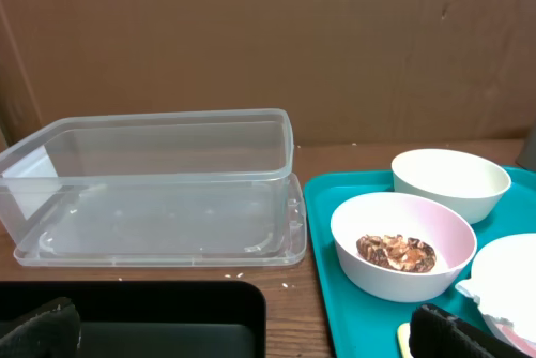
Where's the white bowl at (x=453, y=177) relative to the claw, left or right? right
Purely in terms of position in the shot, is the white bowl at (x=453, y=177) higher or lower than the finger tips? higher
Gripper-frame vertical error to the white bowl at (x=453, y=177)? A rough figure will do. down 0.10m
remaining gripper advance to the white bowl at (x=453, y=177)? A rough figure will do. about 0.32m
